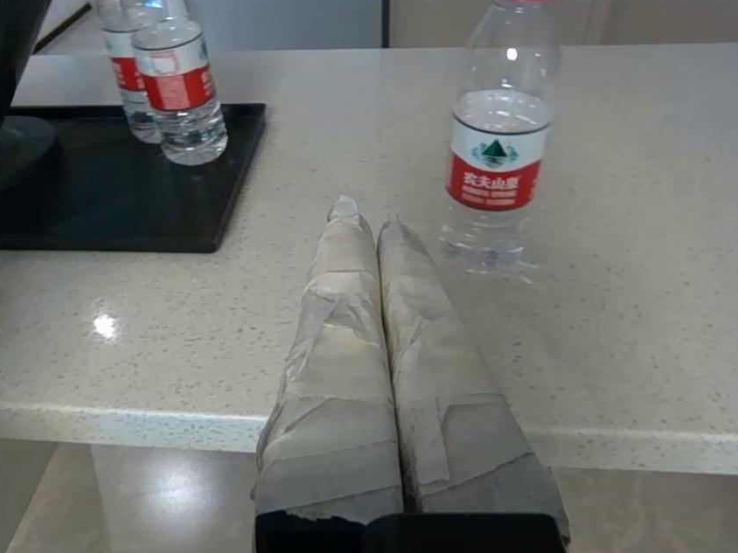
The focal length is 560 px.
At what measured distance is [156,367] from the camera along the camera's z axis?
0.356 metres

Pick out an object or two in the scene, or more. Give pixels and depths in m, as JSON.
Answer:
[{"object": "beige counter", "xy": [682, 266], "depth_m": 0.434}, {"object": "black kettle tray", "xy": [114, 197], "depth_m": 0.494}]

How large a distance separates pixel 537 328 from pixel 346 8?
1576 mm

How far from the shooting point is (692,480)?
1.191 meters

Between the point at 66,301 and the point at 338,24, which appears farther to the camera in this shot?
the point at 338,24

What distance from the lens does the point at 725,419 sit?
339mm

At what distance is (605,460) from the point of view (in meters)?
0.343

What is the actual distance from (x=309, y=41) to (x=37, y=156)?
1.414 m

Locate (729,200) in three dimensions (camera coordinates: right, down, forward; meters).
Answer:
(0.304, -0.064, 0.496)

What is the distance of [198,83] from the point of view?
0.492m

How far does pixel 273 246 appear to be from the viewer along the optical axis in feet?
1.465

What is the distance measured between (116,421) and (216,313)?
3.85 inches

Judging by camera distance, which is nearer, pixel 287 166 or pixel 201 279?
pixel 201 279

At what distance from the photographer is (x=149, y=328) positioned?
38.0 centimetres

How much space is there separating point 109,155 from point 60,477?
1005mm

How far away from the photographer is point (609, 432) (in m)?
0.333

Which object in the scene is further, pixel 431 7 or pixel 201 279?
pixel 431 7

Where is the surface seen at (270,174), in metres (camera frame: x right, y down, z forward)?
(-0.094, -0.096, 0.525)
